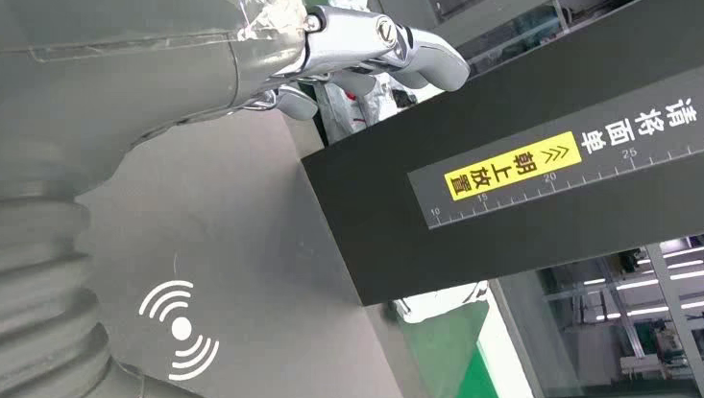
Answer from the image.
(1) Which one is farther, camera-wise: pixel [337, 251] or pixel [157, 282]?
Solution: pixel [337, 251]
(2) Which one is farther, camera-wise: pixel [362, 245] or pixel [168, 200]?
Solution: pixel [362, 245]
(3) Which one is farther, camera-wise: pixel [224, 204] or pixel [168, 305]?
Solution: pixel [224, 204]
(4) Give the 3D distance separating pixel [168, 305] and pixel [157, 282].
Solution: approx. 1.4 centimetres
